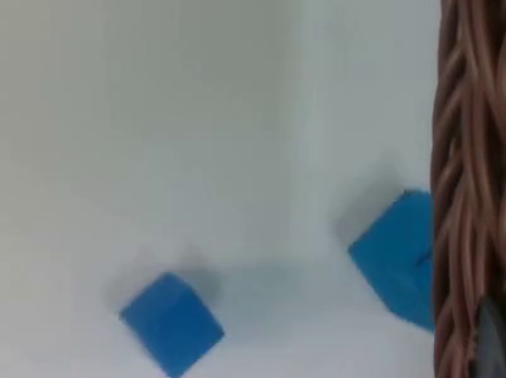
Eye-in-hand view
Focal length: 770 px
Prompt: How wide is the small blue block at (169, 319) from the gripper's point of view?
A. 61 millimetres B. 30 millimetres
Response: B

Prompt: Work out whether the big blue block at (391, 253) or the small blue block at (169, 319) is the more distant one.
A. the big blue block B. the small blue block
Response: A

